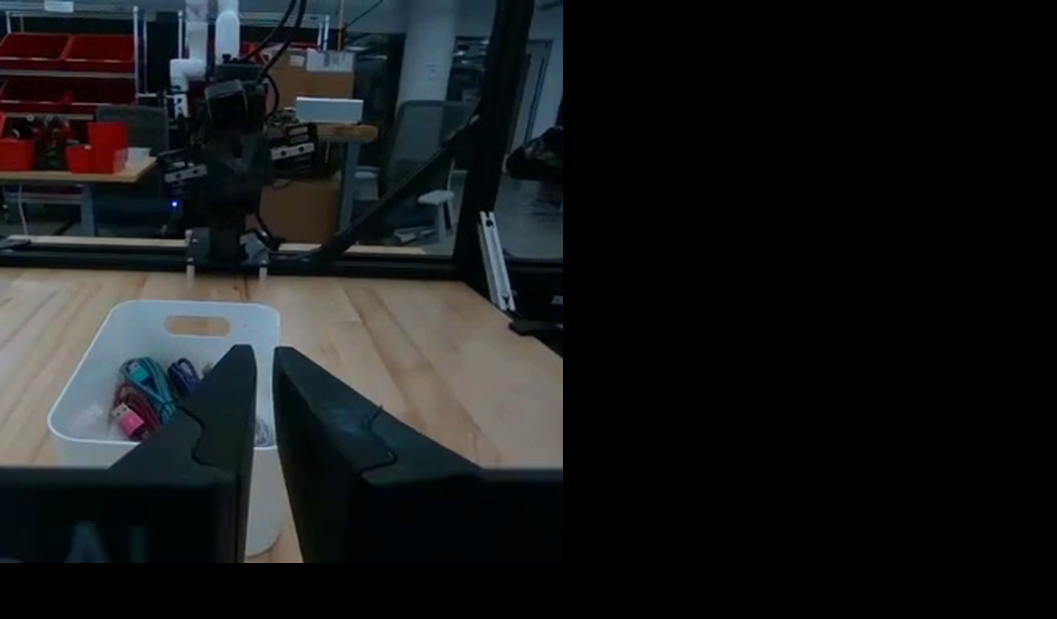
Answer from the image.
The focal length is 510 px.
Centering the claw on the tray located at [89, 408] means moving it 0.107 metres to the left and 0.149 metres down.
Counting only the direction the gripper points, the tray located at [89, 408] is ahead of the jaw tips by 0.211 metres.
